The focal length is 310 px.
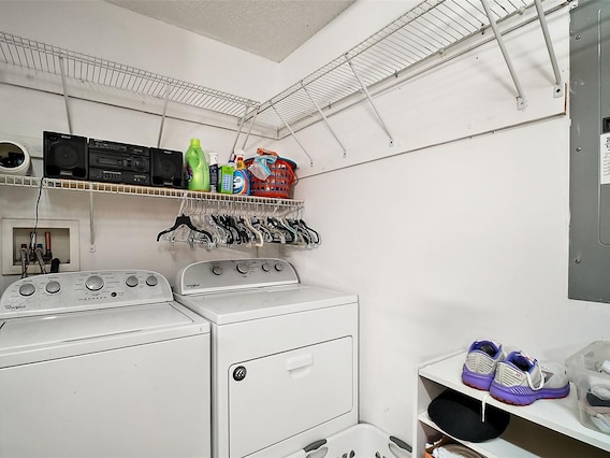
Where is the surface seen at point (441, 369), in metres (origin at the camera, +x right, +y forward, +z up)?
(0.46, 1.03, -0.47)

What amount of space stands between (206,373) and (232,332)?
0.18 meters

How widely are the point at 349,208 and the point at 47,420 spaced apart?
1.54 metres

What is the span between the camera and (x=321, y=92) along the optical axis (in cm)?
197

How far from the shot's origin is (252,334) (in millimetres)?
1313

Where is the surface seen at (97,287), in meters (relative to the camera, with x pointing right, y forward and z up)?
(-1.00, 1.49, -0.28)

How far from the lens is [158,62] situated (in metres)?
1.96

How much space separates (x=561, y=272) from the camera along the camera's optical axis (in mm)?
1006

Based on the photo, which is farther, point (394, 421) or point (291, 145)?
point (291, 145)

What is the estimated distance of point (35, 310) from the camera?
133 centimetres

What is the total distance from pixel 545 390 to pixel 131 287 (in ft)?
5.62

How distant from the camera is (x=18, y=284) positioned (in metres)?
1.35

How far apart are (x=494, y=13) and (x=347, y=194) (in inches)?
40.3

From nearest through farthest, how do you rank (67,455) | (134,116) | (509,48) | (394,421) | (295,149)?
1. (67,455)
2. (509,48)
3. (394,421)
4. (134,116)
5. (295,149)

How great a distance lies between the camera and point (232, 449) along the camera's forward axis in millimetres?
1252

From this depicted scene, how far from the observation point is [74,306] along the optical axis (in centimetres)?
139

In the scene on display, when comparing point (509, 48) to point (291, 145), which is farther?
point (291, 145)

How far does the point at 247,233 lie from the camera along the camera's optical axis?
70.4 inches

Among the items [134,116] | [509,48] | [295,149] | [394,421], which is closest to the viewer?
[509,48]

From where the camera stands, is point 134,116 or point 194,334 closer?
point 194,334

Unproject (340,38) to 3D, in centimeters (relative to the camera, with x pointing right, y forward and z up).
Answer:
(23, 191, 119)

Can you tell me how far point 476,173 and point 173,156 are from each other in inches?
58.4

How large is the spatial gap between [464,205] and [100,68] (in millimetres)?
1993
